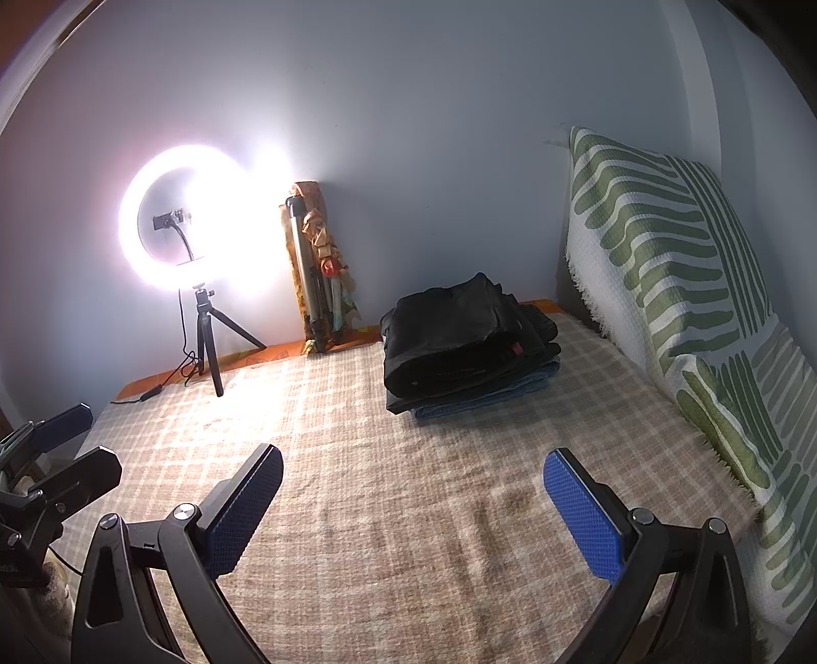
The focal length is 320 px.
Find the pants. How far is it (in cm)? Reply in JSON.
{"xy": [459, 336], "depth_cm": 38.0}
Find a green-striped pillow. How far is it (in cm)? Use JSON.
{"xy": [664, 285], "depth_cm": 37.5}
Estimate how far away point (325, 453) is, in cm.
37.2
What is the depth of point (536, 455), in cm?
32.8
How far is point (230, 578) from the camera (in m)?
0.22
